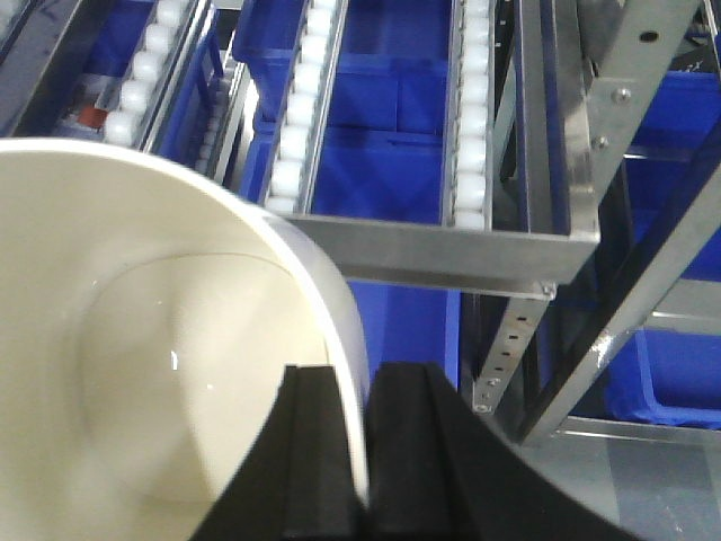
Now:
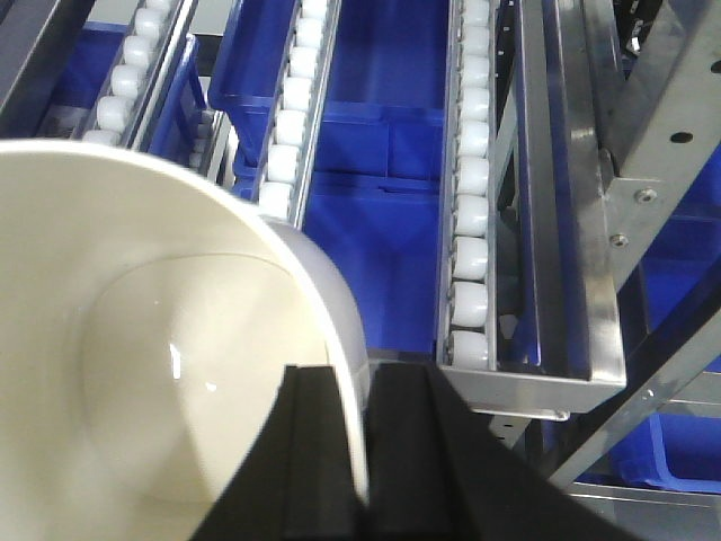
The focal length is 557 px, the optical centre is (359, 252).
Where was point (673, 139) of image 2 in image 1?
[642, 38]
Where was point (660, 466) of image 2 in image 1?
[648, 395]
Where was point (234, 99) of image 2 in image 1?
[256, 52]
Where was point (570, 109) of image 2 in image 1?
[559, 27]
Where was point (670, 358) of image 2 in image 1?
[649, 261]
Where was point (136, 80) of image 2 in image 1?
[177, 8]
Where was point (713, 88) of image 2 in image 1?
out of view
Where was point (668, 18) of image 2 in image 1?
out of view
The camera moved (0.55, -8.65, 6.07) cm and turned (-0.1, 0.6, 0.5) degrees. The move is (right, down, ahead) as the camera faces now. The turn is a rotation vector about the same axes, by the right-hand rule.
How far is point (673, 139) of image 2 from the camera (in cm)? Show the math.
In image 1: (642, 38)
Lens distortion: small
Corrected for the turn = (642, 38) rotated by (0.1, -0.6, -0.5) degrees = (633, 36)
Disparity in y = 36 − 139 = -103 px
Pixels from centre = 36 − 252 = -216 px
Depth = (focal length × move down − pixels from centre × move ahead) ÷ disparity = (557 × (-8.65) − (-216) × 6.07) ÷ (-103) = (-4818.05 − (-1311.12)) ÷ (-103) = -3506.93 ÷ (-103) = 34.0 cm
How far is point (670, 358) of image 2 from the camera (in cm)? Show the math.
In image 1: (649, 261)
Lens distortion: small
Corrected for the turn = (649, 261) rotated by (0.1, -0.6, -0.5) degrees = (642, 257)
Disparity in y = 257 − 358 = -101 px
Pixels from centre = 257 − 252 = 5 px
Depth = (focal length × move down − pixels from centre × move ahead) ÷ disparity = (557 × (-8.65) − 5 × 6.07) ÷ (-101) = (-4818.05 − 30.35) ÷ (-101) = -4848.4 ÷ (-101) = 48.0 cm
